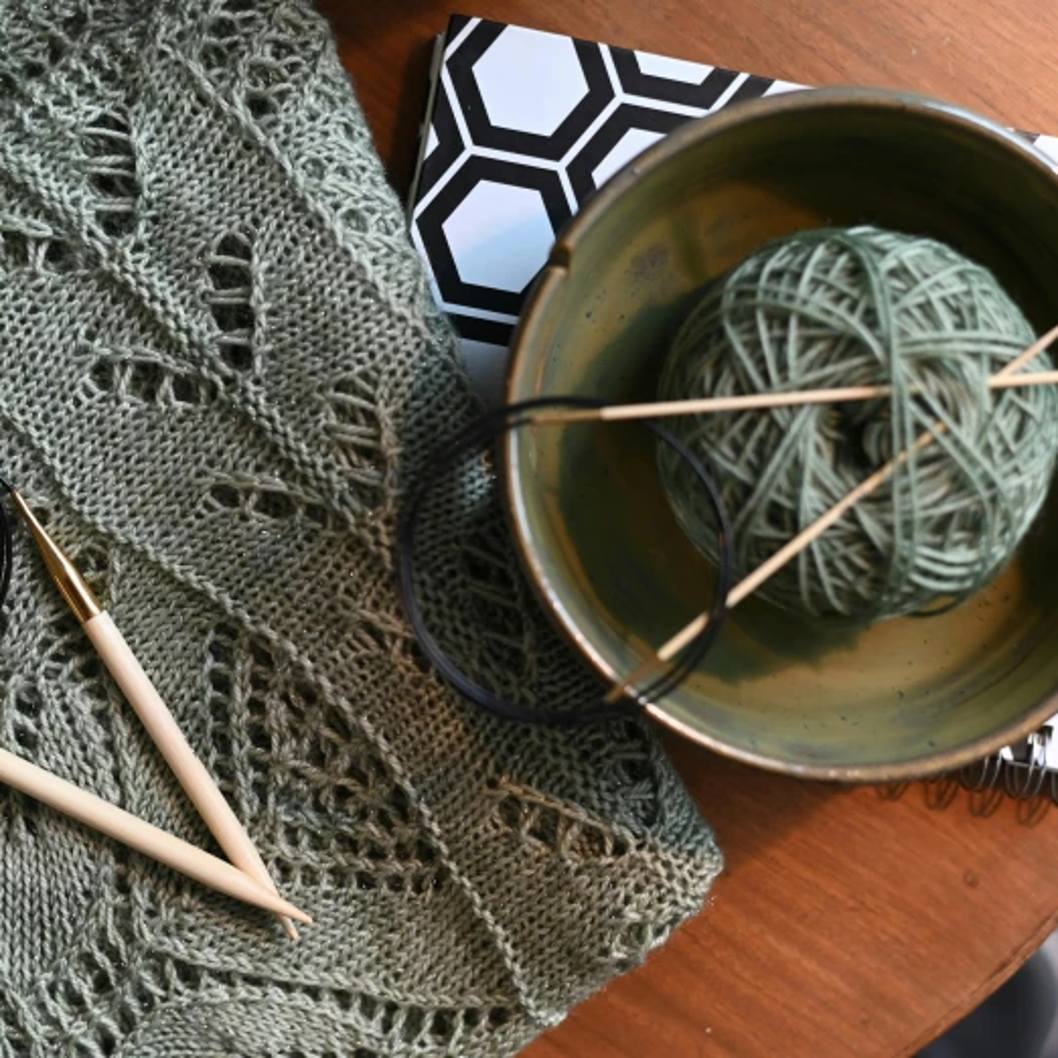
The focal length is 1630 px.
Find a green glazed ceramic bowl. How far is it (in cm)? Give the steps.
Pixel: (769, 649)
Endpoints: (684, 126), (1006, 740)
Size in pixels = √((1006 - 684)² + (740 - 126)²) = 693 px
True size ≈ 16.1 cm
Distance from the camera = focal length · true size / size in pixels = 1630 · 16.1 / 693 = 37.9 cm
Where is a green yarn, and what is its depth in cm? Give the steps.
Pixel: (846, 442)
Endpoints: (761, 252), (971, 592)
Size in pixels = √((971 - 761)² + (592 - 252)²) = 400 px
True size ≈ 8.4 cm
Distance from the camera = focal length · true size / size in pixels = 1630 · 8.4 / 400 = 34.2 cm
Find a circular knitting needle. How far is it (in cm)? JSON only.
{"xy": [78, 801], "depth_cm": 40.1}
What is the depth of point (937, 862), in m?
0.428
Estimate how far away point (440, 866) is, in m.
0.402
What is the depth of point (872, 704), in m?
0.384
